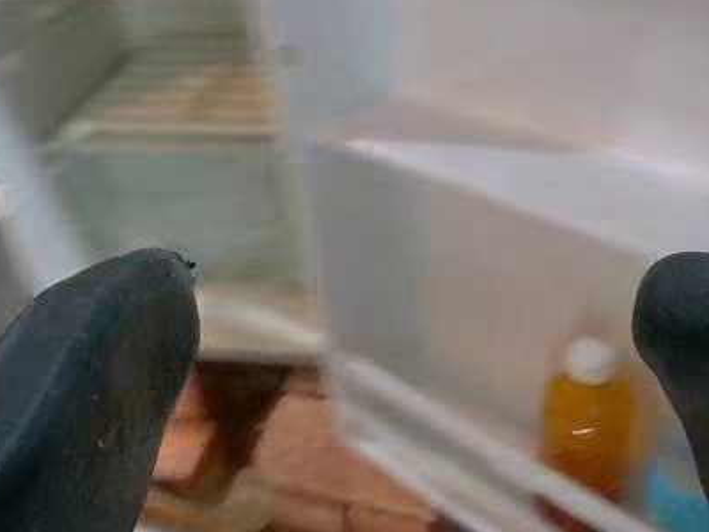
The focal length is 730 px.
Q1. Distance of the lowest door shelf at [516, 506] from the lens?
A. 35.3 cm
B. 56.6 cm
C. 145.5 cm
D. 90.8 cm
A1. B. 56.6 cm

Q2. Give the depth of the spot at pixel [151, 421] relative to the camera.
A. 4.3 cm
B. 8.8 cm
A2. B. 8.8 cm

Q3. Could you tell me how far apart the lowest door shelf at [516, 506] and the spot at pixel [151, 421] really are?
A. 32.1 cm
B. 52.9 cm
A3. B. 52.9 cm

Q4. Depth estimate for the spot at pixel [357, 307], please.
A. 60.1 cm
B. 41.6 cm
C. 28.9 cm
D. 86.6 cm
A4. A. 60.1 cm

Q5. Need the closer of the spot at pixel [314, 162] and the spot at pixel [408, 327] to the camera.
A. the spot at pixel [314, 162]
B. the spot at pixel [408, 327]
A5. A. the spot at pixel [314, 162]

